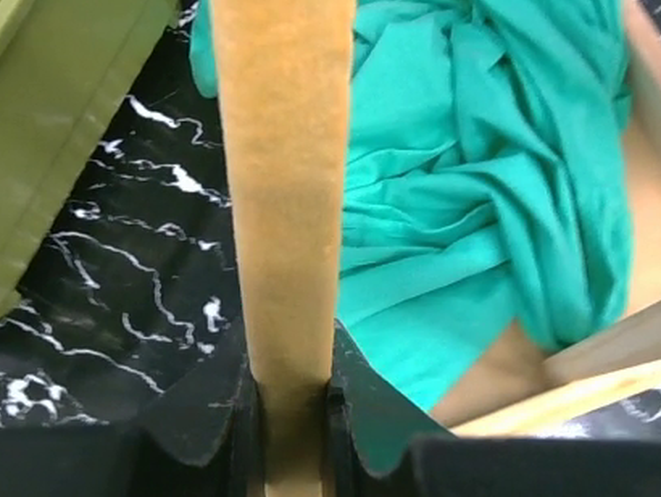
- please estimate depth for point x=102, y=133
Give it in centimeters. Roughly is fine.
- 46 cm.
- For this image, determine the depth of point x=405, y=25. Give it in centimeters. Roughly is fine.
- 37 cm.
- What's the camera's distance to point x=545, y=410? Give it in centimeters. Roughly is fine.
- 34 cm.
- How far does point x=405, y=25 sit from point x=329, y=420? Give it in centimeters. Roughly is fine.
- 31 cm.
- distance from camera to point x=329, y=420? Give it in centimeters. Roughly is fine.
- 10 cm.
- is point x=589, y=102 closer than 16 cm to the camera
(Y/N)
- N.
